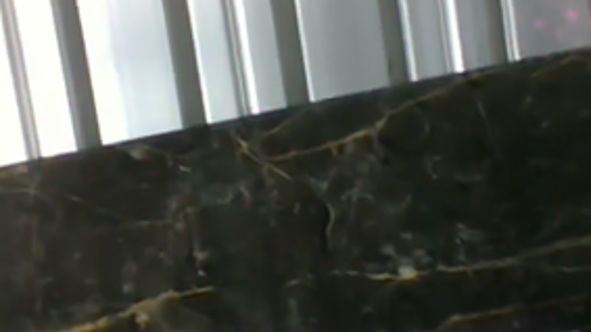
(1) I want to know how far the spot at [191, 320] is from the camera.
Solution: 14.0 inches
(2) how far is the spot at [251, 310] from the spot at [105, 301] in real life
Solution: 2.2 inches
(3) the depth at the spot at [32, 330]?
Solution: 13.9 inches
